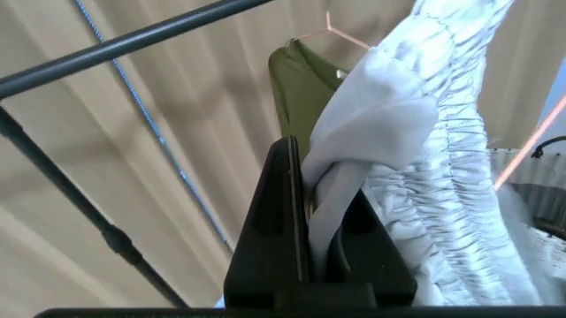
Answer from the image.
> What's the depth of the spot at [137, 228] in this frame?
80.5 centimetres
> What's the difference between how far the spot at [49, 223] is and how far the spot at [20, 107] is from the camera?
18.2 centimetres
> At what distance from the camera does the spot at [19, 181] appear?
62.6 centimetres
> Estimate the distance between the camera and the spot at [55, 90].
53.6 centimetres
> i need the depth for the spot at [352, 54]
70.0 centimetres
> What is the Euclidean distance between the spot at [242, 102] and the spot at [20, 107]?
42.5 centimetres
> What is the depth value of the spot at [242, 102]?
67.3 centimetres
> Using depth, how far is the spot at [55, 90] from the spot at [49, 223]?
37.6 centimetres
